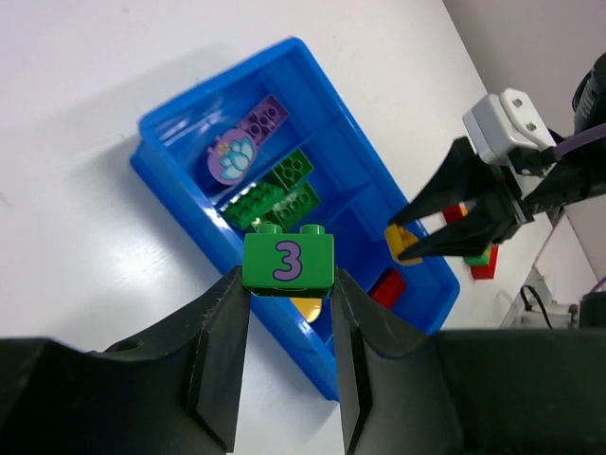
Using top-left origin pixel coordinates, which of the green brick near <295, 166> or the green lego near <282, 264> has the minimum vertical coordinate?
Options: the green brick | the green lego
the green brick
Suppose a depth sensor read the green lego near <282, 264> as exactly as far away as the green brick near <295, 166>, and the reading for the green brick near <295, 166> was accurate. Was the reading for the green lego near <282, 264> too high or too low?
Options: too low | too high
too high
